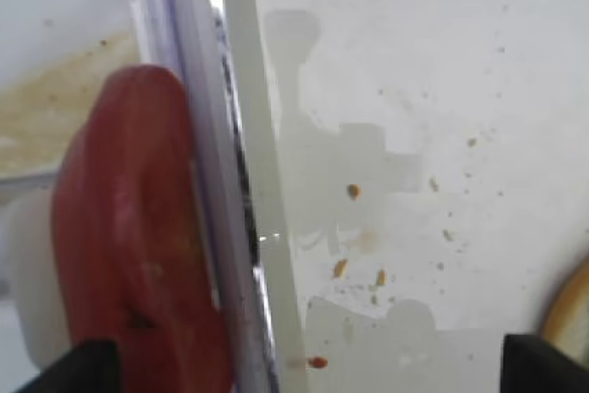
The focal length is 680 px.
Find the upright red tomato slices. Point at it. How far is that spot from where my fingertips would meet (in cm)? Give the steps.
Where the fingertips would meet: at (312, 386), depth ≈ 12.1 cm
Upright red tomato slices: at (141, 305), depth ≈ 13.9 cm
Forward = object depth - fingertip depth = 13.9 - 12.1 = 1.8 cm
Right of the fingertips ≈ -3.5 cm
Down from the fingertips ≈ -1.3 cm
Straight-line distance = √(forward² + right² + down²) = √(1.8² + (-3.5)² + (-1.3)²) = 4.1 cm
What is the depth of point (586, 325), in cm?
19.6
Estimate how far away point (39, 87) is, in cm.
18.6
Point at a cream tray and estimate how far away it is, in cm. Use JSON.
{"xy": [444, 137], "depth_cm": 19.6}
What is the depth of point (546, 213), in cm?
20.4
